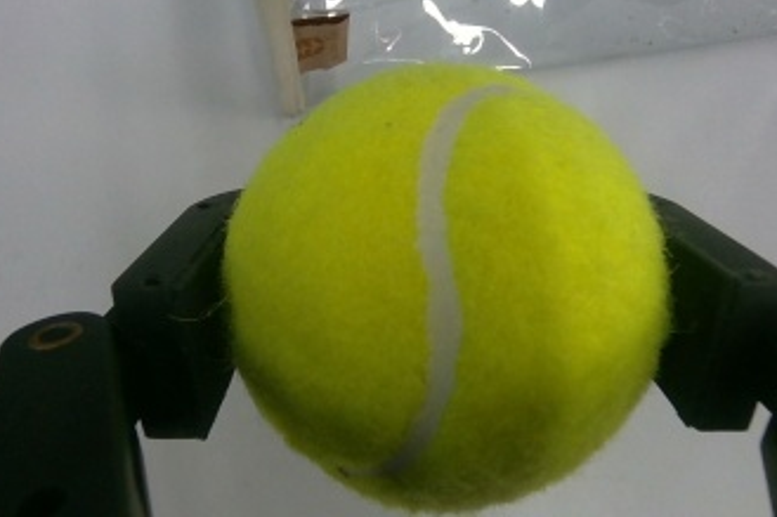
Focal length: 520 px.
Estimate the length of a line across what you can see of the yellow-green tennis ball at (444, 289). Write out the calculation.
Real span ≈ 6.4 cm
Opposite edges: (290, 443), (601, 133)
Span in the image = √((601 − 290)² + (443 − 133)²) = 439 px
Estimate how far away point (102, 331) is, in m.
0.070
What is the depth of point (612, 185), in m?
0.072
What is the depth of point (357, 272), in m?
0.064
